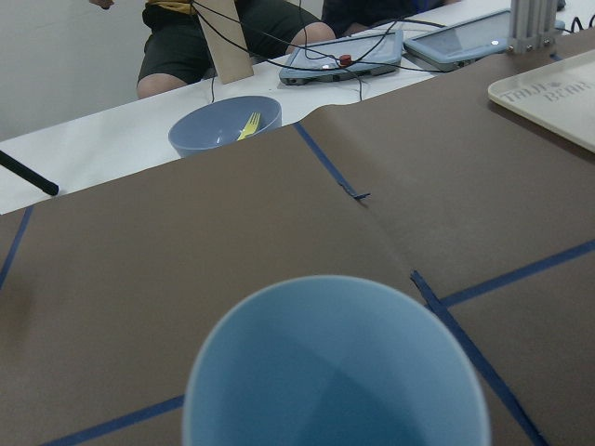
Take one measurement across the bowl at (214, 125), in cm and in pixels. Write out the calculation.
Real span ~ 19.6 cm
Edge pixels: (169, 140), (278, 104)
Span in pixels = sqrt((278 - 169)**2 + (140 - 104)**2) = 115 px
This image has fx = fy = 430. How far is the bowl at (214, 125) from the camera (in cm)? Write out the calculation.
Depth = focal length * real span / span in pixels = 430 * 19.6 / 115 = 73.3 cm
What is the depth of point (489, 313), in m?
0.326
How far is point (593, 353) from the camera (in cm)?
28.6
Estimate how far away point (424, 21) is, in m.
1.181
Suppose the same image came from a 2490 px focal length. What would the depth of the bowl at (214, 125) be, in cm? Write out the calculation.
Depth = focal length * real span / span in pixels = 2490 * 19.6 / 115 = 424.4 cm
